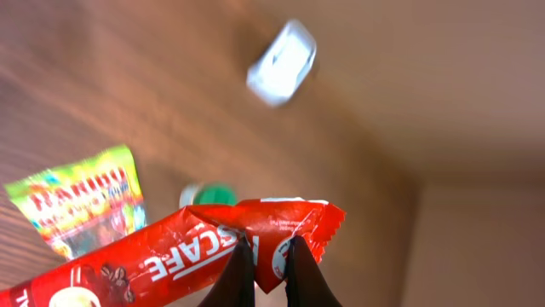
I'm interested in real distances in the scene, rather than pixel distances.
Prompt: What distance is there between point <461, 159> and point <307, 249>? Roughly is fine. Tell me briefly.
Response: From point <461, 159> to point <307, 249> it is 89 centimetres.

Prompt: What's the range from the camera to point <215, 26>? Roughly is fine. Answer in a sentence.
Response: In this image, the depth of point <215, 26> is roughly 53 centimetres.

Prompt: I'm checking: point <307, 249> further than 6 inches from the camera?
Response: no

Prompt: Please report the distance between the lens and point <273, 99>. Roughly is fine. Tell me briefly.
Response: Looking through the camera, point <273, 99> is about 59 centimetres away.

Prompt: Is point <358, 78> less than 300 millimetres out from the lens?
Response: no

